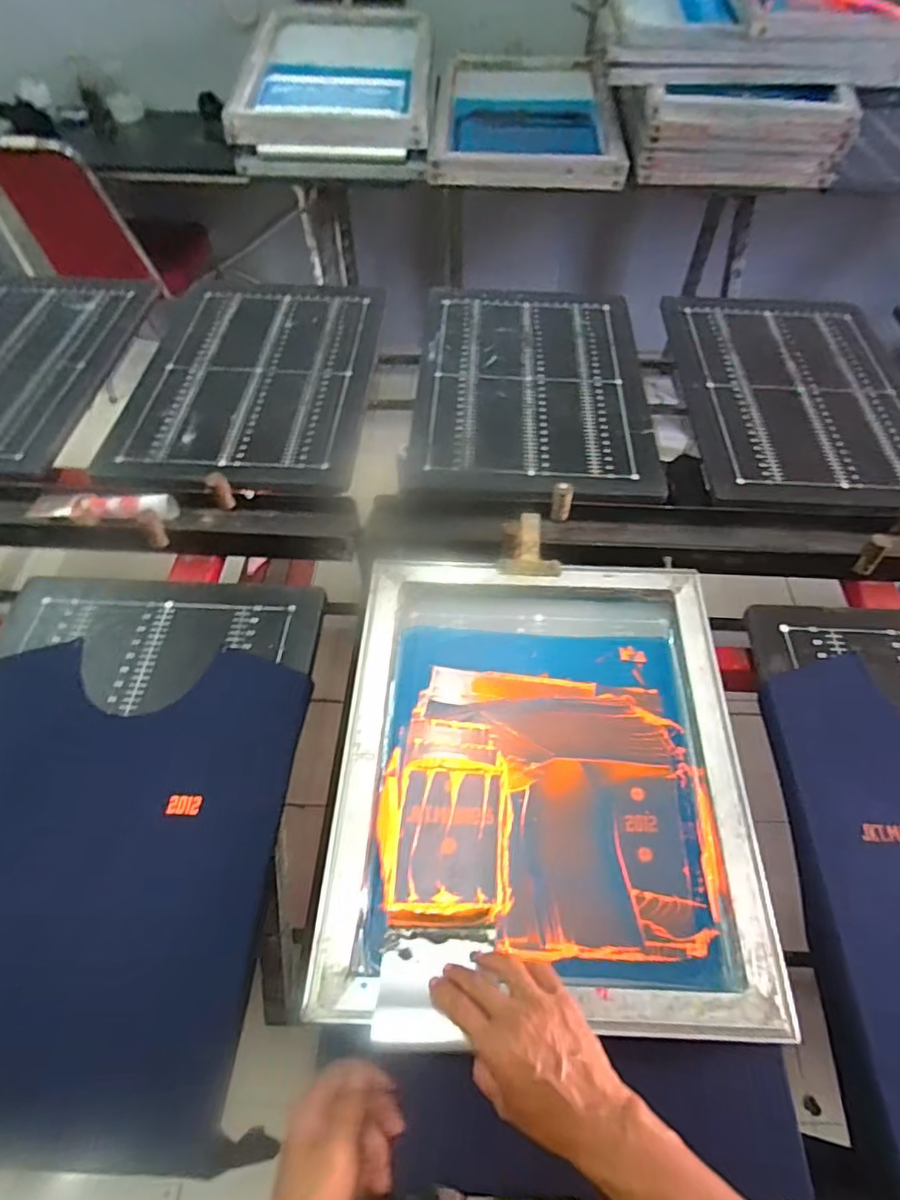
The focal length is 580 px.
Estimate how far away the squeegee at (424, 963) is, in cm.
48.7
